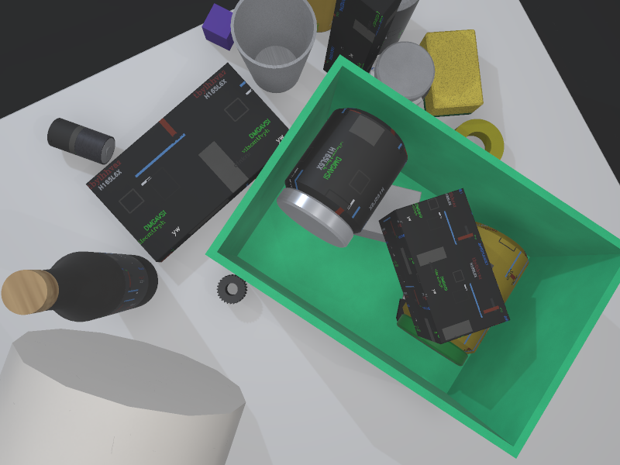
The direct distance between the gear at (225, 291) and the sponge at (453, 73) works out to 35.2 centimeters.
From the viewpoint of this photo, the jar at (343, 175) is 41.2 centimeters away.
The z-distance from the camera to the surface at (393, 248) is 47.0 centimeters.
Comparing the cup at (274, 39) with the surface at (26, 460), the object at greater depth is the cup at (274, 39).
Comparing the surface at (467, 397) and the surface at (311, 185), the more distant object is the surface at (467, 397).
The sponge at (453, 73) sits 55.8 centimeters from the camera.
